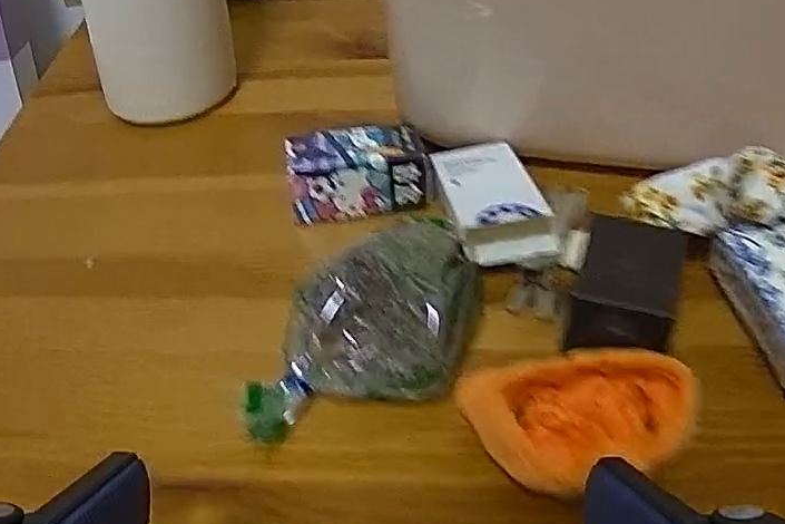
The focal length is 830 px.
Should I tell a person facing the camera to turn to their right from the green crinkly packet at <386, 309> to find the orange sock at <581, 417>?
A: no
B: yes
A
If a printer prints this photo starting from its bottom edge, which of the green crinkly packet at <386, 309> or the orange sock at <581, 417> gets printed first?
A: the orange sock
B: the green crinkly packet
A
